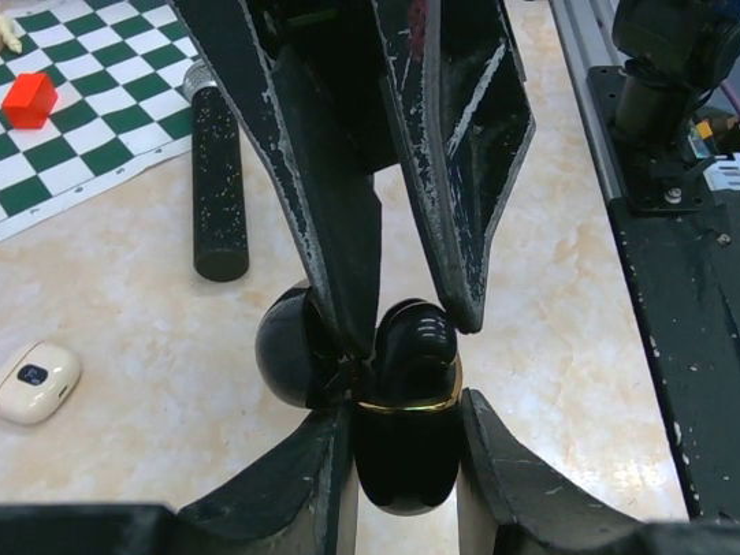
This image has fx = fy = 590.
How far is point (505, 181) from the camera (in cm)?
15.1
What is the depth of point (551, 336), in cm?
41.4
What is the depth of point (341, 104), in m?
0.164
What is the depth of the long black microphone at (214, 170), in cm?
45.2
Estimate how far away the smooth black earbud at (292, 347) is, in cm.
12.8
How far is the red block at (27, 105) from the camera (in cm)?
55.1
